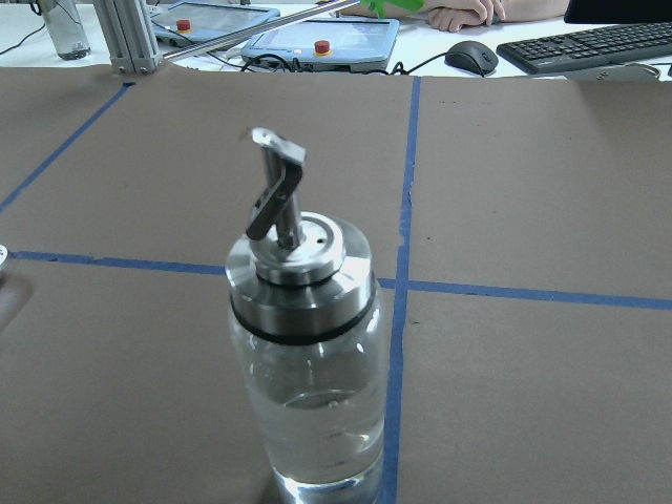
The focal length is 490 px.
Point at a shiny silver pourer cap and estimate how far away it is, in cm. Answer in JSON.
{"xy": [299, 275], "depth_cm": 15.4}
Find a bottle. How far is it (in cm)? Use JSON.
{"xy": [309, 324], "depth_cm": 15.6}
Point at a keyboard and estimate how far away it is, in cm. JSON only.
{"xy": [603, 46], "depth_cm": 94.8}
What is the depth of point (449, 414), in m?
0.30
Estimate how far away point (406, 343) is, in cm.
34.1
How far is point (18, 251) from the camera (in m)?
0.43
